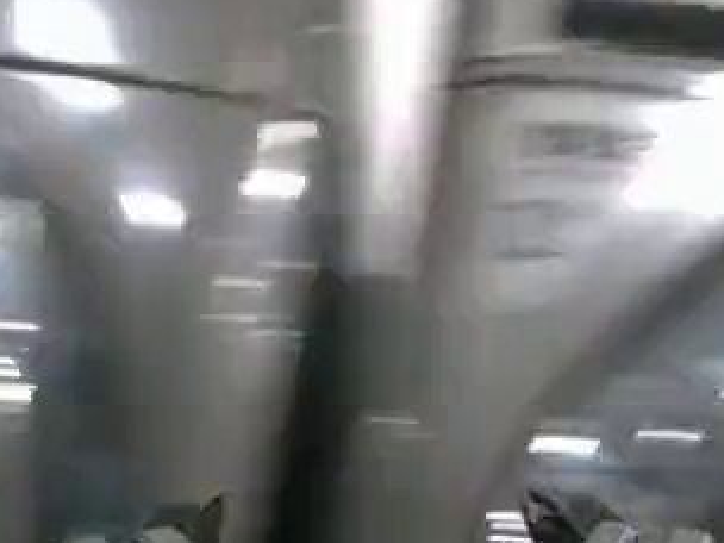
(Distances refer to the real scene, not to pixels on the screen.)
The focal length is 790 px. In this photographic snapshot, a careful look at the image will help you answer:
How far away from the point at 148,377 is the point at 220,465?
71 millimetres

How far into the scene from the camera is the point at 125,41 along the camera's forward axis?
51.2 centimetres

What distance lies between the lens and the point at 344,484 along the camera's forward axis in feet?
1.597

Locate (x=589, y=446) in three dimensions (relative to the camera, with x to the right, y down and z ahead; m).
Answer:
(0.133, 0.102, 0.458)

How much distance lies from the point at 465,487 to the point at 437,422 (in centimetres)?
4.2

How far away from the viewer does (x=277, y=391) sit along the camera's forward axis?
1.638ft

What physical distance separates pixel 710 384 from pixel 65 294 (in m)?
0.387

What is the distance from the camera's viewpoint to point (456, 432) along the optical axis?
0.477m

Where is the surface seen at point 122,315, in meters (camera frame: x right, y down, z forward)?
(-0.151, 0.028, 0.491)

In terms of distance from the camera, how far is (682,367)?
0.459m

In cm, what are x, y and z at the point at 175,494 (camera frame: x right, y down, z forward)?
(-11.7, 13.9, 48.1)

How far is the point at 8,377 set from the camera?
17.84 inches

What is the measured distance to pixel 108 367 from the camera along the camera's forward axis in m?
0.482

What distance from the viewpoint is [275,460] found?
0.492m

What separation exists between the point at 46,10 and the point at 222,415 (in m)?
0.286

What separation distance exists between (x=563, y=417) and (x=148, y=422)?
0.253 metres

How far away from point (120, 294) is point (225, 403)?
95 millimetres

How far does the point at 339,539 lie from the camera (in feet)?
1.576
